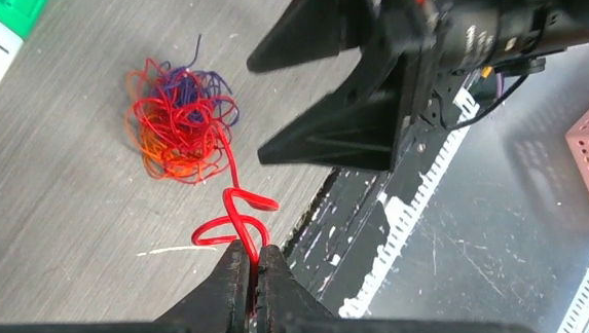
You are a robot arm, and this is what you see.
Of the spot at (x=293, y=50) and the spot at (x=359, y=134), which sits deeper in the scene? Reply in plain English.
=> The spot at (x=293, y=50) is further away.
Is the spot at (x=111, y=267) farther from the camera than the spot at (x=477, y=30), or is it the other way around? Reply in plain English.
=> The spot at (x=111, y=267) is deeper.
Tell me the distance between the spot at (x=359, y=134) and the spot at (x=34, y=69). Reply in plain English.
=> They're about 0.299 meters apart.
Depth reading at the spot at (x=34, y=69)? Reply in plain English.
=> Maybe 0.377 meters.
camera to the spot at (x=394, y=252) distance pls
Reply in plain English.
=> Depth: 0.555 meters.
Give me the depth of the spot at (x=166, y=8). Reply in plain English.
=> Depth: 0.428 meters.
